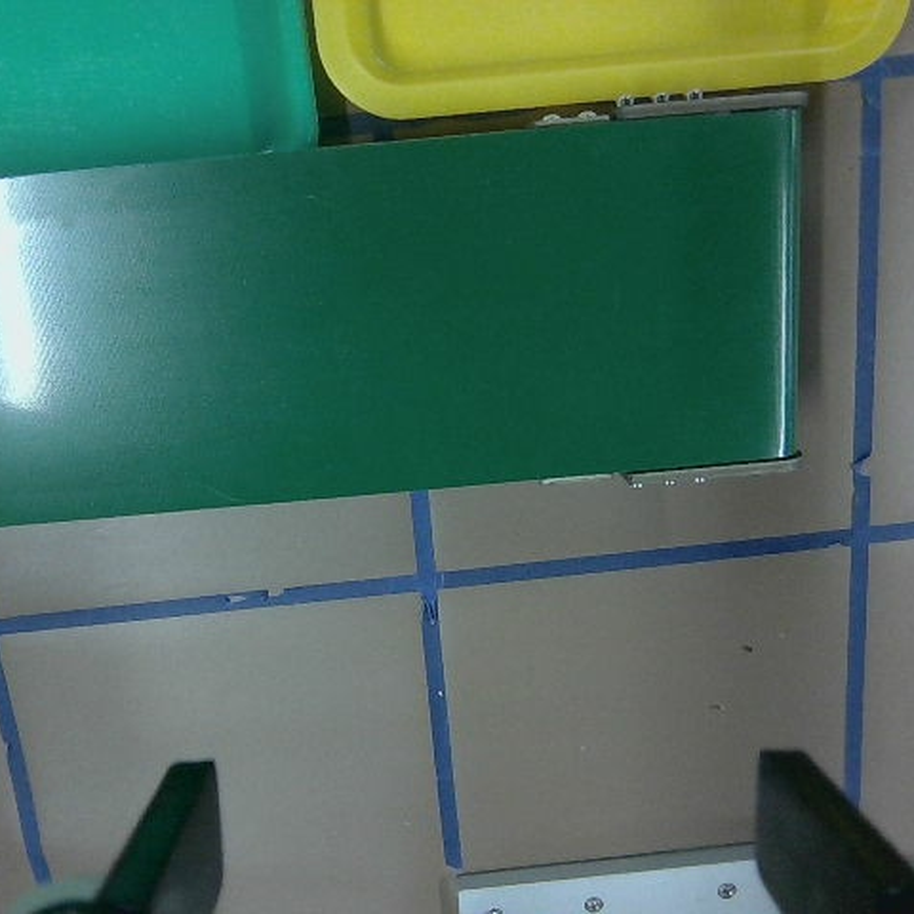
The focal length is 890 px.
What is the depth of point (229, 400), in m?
0.39
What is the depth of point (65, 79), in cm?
41.6
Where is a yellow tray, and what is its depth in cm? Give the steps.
Position in the image: (406, 58)
Endpoints: (322, 59), (876, 59)
Apparent size = 876 - 322 = 554 px
Real size ≈ 24.8 cm
Depth = focal length × real size / apparent size = 890 × 24.8 / 554 = 39.8 cm
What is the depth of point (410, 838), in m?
0.53
